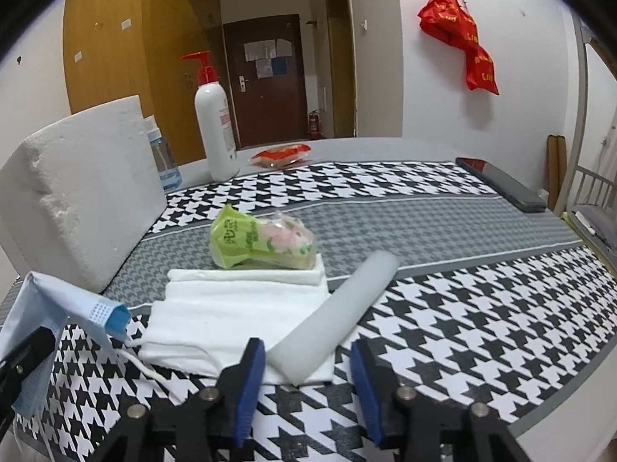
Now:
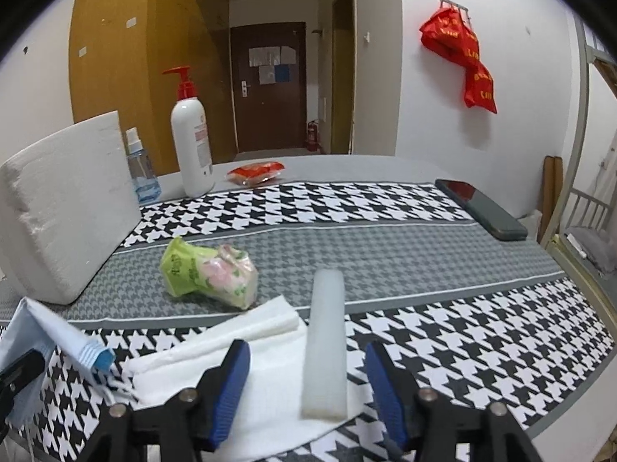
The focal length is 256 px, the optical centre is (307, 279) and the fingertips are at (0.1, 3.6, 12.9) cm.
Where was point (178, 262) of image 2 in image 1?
[233, 226]
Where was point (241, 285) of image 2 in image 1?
[306, 244]
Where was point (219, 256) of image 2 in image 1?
[279, 218]
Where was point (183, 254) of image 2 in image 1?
[238, 219]
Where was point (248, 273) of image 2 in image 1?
[311, 238]
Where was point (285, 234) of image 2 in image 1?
[330, 208]
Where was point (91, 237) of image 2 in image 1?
[117, 224]
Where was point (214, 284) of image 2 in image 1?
[277, 244]
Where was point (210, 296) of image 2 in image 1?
[267, 262]
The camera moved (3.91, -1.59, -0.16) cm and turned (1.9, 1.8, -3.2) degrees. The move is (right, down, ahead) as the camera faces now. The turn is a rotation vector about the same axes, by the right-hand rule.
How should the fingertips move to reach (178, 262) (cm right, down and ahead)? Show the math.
In image 1: (233, 226)
Lens distortion: too large to triangulate
Depth by eye ~ 16.4 cm
Right of the camera ~ -9.1 cm
Down from the camera ~ -1.2 cm
Offset = (right, down, depth) - fingertips = (-9.1, -1.2, 16.4) - (0.1, 3.6, 12.9) = (-9.2, -4.8, 3.5) cm
Between the fingers? no
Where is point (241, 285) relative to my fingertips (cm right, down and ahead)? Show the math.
In image 1: (306, 244)
Lens distortion: small
Corrected for the turn = (306, 244) rotated by (-1.9, -1.8, 3.2) degrees = (300, 252)
Disparity in x = 300 - 241 = 59 px
Pixels from centre = 300 - 307 = -7 px
Depth = (focal length * move right - pixels from centre * move ahead) / disparity = (256 * 3.91 - (-7) * (-0.16)) / 59 = (1000.96 - 1.12) / 59 = 999.84 / 59 = 16.9 cm
Right of the camera = (x - centre x) * depth / focal length = (241 - 307) * 16.9 / 256 = -4.4 cm
Down from the camera = (y - centre y) * depth / focal length = (285 - 279) * 16.9 / 256 = 0.4 cm
Offset = (right, down, depth) - fingertips = (-4.4, 0.4, 16.9) - (0.1, 3.6, 12.9) = (-4.5, -3.2, 4.0) cm
Between the fingers? no
